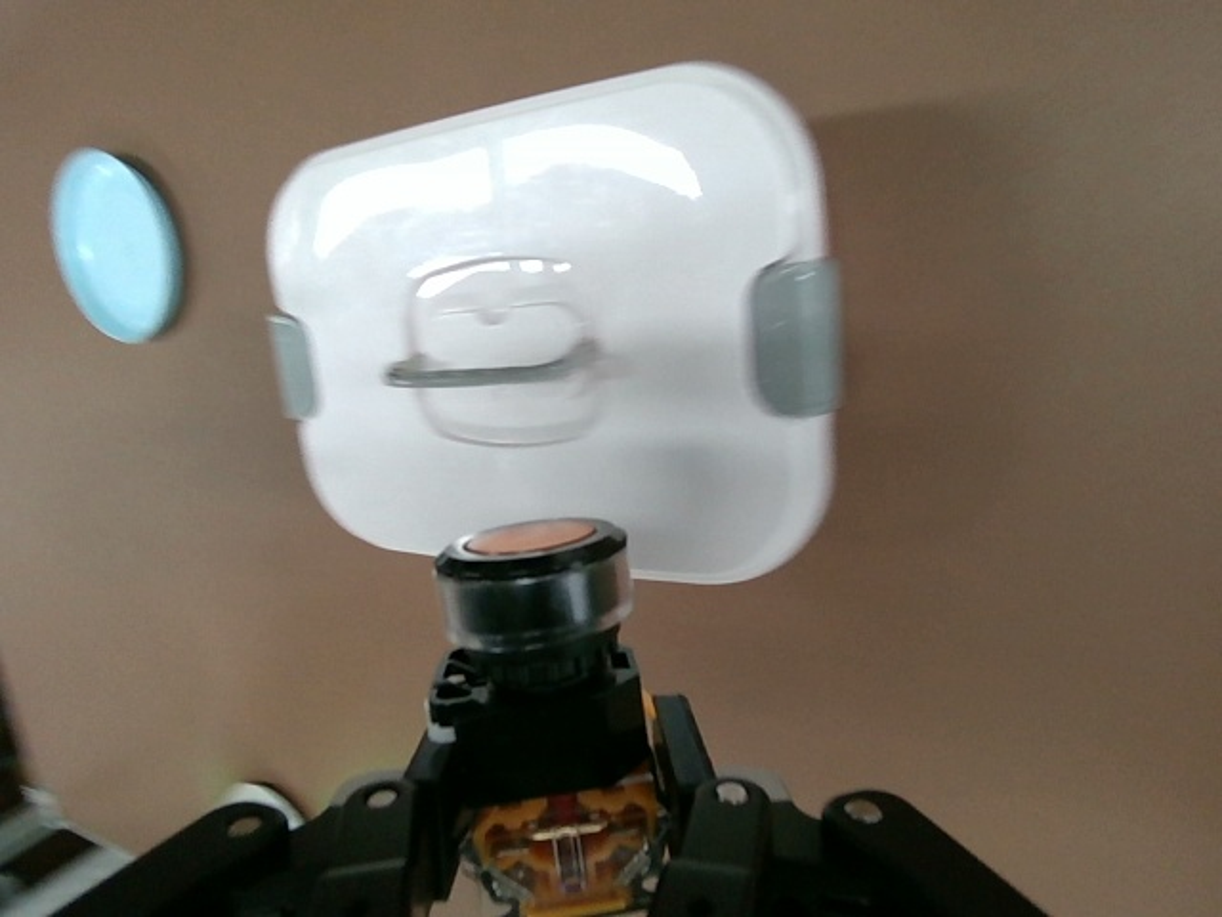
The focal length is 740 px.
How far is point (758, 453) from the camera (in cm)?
33.5
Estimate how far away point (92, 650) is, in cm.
101.9
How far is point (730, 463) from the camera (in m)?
0.342
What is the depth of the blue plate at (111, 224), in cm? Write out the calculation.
Real span ≈ 18.2 cm
Edges: (116, 157), (116, 337)
Span in pixels = 337 − 157 = 180 px
Distance from the camera = focal length × real span ÷ span in pixels = 740 × 18.2 ÷ 180 = 74.8 cm
